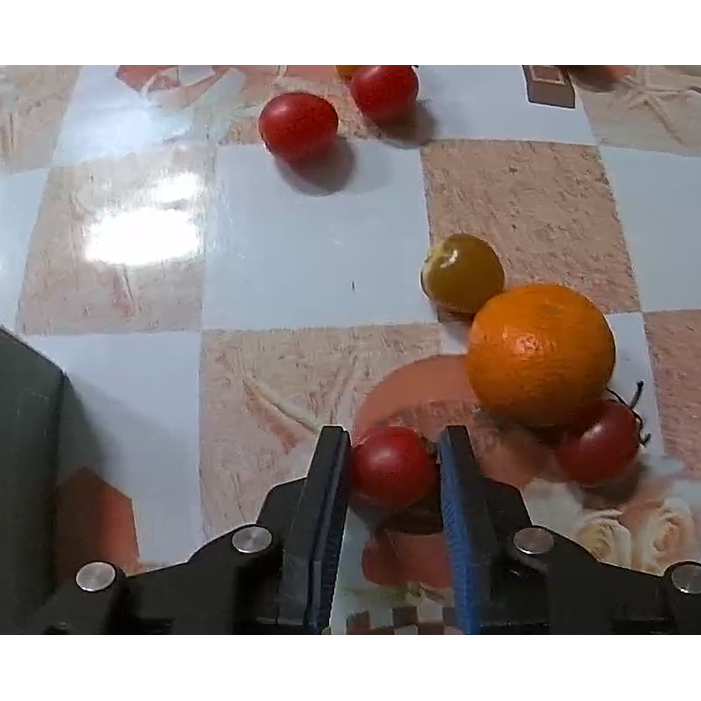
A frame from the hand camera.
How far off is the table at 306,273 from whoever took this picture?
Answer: 14.5 cm
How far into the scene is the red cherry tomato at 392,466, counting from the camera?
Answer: 11.4 cm
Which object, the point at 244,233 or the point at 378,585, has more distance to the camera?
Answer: The point at 244,233
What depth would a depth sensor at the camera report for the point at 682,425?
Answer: 13.3 cm
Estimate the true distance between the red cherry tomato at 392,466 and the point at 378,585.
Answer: 3.6 cm
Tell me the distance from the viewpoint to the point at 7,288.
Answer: 14.4 cm
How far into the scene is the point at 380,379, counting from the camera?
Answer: 13.7 cm
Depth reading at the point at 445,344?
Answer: 14.0 cm
